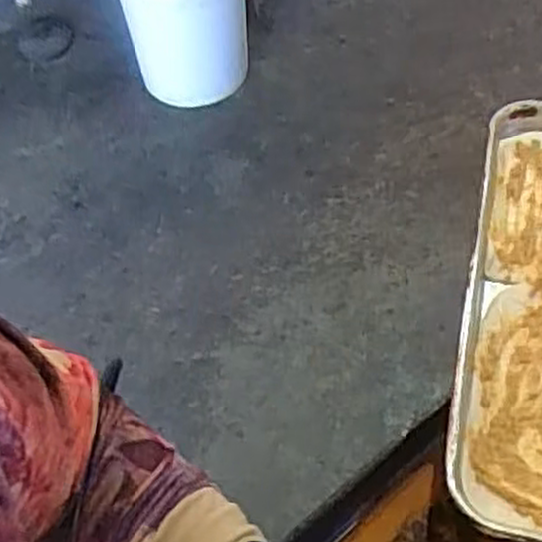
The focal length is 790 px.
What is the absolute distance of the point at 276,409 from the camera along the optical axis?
1484 mm

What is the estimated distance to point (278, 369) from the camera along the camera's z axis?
1505 millimetres

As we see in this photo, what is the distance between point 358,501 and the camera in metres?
0.58

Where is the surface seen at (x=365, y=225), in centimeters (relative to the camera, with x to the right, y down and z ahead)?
(19.5, -9.4, 165.3)

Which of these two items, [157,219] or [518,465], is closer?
[518,465]

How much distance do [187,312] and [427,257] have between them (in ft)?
1.61

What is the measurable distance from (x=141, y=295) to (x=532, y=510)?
45.82 inches

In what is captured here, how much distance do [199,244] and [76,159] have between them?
371 millimetres

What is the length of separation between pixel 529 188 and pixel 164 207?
115.4 centimetres

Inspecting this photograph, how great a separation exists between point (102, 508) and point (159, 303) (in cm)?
124.2

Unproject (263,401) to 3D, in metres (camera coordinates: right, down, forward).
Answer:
(-0.014, 0.244, 1.495)

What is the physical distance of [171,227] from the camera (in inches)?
67.00

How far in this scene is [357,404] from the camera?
4.730ft

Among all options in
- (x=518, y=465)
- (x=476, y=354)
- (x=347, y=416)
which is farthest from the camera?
(x=347, y=416)

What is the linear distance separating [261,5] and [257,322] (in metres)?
1.12

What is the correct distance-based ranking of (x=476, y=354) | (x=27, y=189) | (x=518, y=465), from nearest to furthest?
1. (x=518, y=465)
2. (x=476, y=354)
3. (x=27, y=189)

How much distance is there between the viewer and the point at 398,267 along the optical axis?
1563 millimetres

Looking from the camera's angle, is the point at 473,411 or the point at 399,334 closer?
the point at 473,411

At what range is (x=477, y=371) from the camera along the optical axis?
605mm

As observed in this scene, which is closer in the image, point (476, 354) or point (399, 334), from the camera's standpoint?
point (476, 354)

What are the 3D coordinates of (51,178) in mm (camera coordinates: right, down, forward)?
(-495, -208, 1783)

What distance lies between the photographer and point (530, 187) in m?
0.70

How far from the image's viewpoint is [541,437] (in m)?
0.57
